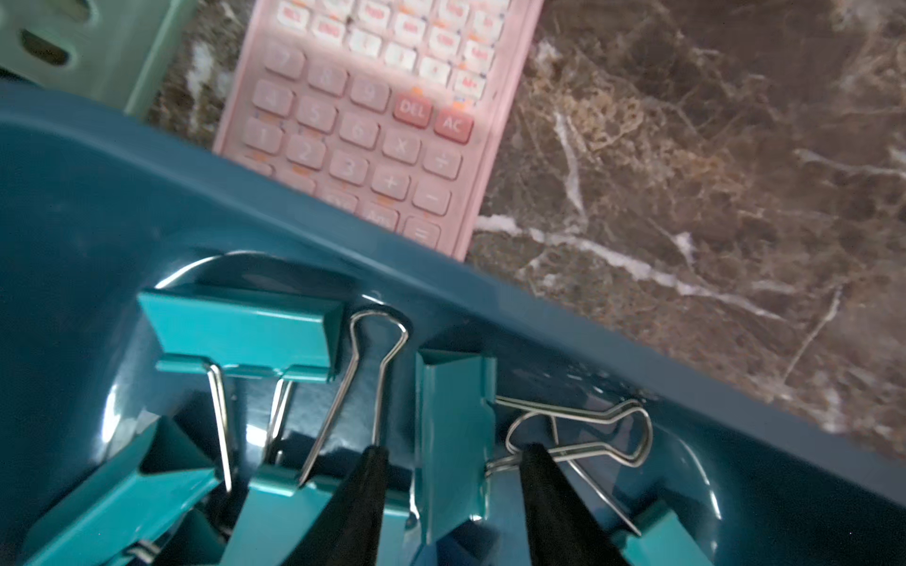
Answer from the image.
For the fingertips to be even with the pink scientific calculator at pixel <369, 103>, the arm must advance 4.3 centimeters.
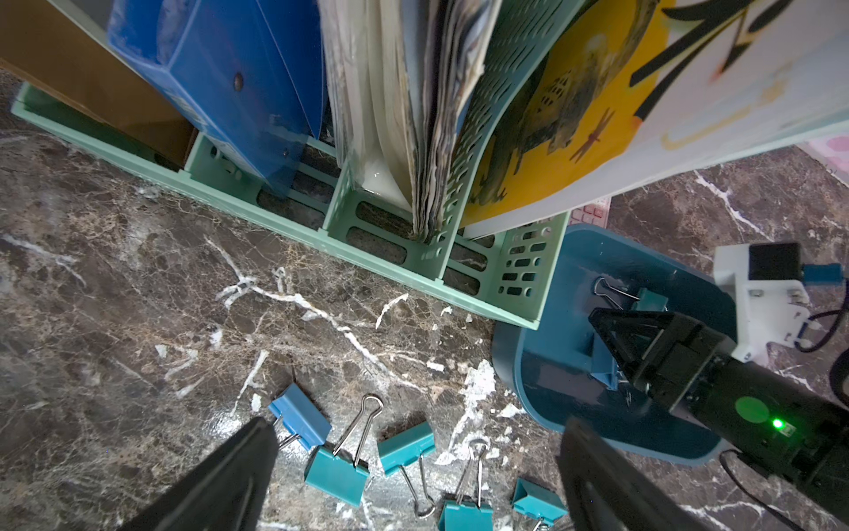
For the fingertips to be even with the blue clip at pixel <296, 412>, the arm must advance 10.2 centimeters.
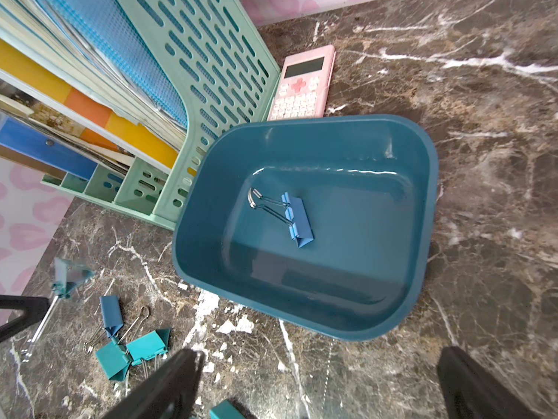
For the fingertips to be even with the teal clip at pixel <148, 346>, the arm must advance 14.2 centimeters.
